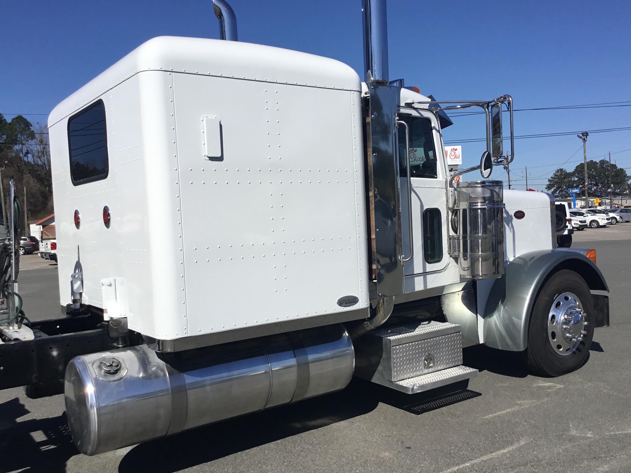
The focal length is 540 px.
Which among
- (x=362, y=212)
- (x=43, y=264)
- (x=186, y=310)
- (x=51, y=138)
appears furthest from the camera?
(x=43, y=264)

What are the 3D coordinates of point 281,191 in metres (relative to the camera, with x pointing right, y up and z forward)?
(-0.23, 0.29, 3.56)

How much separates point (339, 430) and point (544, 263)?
2496 mm

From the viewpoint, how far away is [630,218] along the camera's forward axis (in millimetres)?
49706

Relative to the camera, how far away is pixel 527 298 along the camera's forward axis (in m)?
4.85

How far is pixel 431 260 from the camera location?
461cm

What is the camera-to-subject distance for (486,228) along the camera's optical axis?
4.53 metres

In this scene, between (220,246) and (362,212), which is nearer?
(220,246)

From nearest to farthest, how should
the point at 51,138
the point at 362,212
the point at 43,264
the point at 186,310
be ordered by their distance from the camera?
the point at 186,310 → the point at 362,212 → the point at 51,138 → the point at 43,264

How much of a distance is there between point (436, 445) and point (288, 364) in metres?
1.25

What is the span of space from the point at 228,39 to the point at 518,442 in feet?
13.4

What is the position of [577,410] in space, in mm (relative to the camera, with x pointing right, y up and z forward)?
(2165, -1434, 4453)

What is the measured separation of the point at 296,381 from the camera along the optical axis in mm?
3719

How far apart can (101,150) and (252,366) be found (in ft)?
5.97

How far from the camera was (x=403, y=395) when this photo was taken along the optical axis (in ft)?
16.6

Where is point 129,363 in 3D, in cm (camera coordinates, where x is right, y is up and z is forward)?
(-114, -78, 328)

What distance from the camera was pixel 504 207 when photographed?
5314 millimetres

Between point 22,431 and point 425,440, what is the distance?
10.7 feet

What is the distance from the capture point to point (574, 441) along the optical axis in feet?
12.7

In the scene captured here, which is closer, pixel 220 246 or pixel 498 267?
pixel 220 246

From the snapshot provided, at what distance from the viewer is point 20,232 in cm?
404

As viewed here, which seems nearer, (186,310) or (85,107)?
(186,310)

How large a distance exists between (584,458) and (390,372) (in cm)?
140
